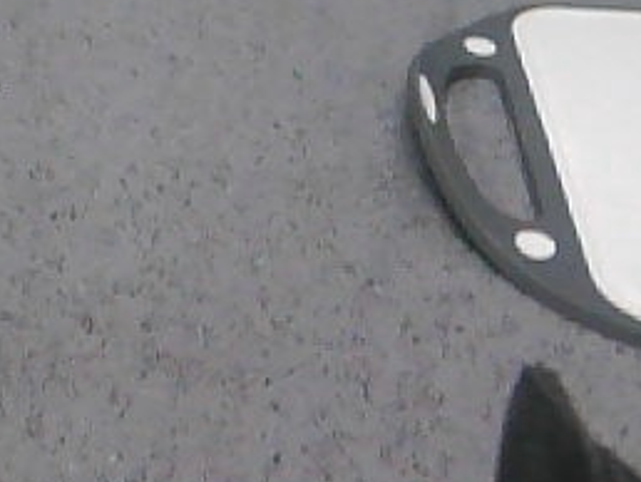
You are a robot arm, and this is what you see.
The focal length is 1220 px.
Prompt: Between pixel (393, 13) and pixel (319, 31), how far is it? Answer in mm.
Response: 44 millimeters.

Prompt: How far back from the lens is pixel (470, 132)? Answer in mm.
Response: 530 millimeters.

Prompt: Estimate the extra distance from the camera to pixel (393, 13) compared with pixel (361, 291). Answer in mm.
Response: 166 millimeters.

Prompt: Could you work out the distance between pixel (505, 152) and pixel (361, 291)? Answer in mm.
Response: 114 millimeters.

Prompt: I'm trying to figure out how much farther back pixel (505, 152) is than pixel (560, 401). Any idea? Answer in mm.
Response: 405 millimeters.

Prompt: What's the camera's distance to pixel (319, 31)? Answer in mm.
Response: 589 millimeters.

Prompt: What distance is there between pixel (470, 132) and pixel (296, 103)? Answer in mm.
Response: 77 millimeters.

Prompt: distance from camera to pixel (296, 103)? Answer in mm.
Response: 537 millimeters.

